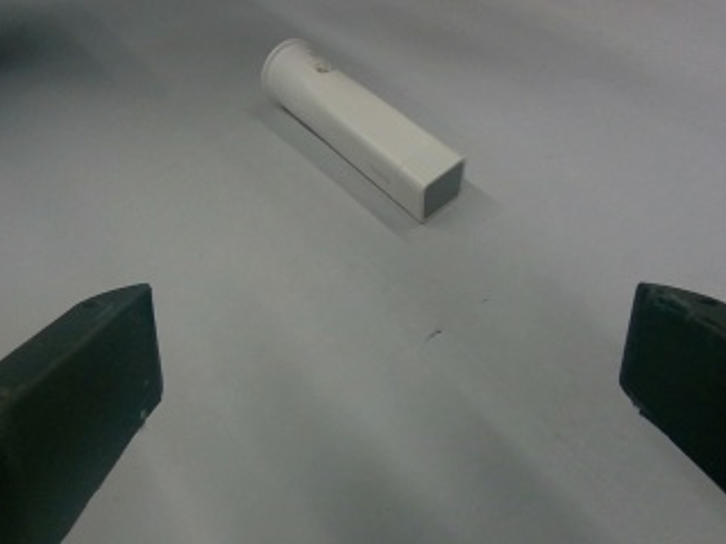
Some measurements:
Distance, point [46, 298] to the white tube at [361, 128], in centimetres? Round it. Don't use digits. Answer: Twelve centimetres
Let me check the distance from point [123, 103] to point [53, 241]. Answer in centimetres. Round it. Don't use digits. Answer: Eight centimetres
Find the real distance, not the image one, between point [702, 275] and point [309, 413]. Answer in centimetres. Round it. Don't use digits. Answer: Twelve centimetres
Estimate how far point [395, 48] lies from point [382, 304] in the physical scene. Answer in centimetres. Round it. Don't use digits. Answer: Thirteen centimetres
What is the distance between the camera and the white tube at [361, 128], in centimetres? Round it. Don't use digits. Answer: Seventeen centimetres
